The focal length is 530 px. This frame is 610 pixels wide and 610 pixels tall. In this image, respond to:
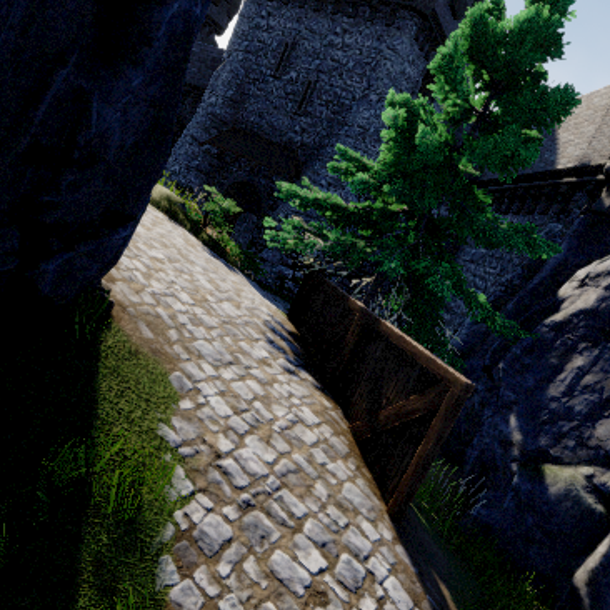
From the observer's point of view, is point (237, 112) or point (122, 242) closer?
point (122, 242)

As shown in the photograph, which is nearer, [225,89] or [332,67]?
[332,67]

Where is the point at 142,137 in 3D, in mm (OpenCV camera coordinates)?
(-1318, -1346, 4236)

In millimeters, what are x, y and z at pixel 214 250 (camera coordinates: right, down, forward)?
(-2503, -1462, 14363)

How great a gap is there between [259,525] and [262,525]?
0.04m

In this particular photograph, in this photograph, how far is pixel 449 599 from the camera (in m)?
6.18

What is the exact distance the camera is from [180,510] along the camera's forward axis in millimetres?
4916

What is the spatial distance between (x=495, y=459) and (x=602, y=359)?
280 centimetres

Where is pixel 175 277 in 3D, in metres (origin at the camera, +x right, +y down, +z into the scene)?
(-2.29, -0.48, 9.23)

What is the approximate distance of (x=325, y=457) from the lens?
6.86m

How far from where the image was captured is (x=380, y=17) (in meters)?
25.9

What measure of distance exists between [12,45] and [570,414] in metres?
10.6

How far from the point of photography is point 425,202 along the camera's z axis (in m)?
10.4

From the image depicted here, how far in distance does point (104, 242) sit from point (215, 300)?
4.59 m

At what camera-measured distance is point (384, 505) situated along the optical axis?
6.80m

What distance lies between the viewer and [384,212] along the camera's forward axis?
12.1 metres

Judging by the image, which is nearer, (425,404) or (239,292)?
(425,404)

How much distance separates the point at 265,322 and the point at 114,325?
4304 mm

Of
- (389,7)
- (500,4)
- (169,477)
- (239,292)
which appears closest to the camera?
(169,477)

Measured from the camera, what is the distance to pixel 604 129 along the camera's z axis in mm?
15690

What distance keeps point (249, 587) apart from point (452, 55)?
34.5 feet

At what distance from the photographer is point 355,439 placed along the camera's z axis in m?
7.95

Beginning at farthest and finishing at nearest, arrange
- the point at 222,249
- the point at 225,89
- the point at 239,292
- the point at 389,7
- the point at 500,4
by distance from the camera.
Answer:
1. the point at 225,89
2. the point at 389,7
3. the point at 222,249
4. the point at 500,4
5. the point at 239,292
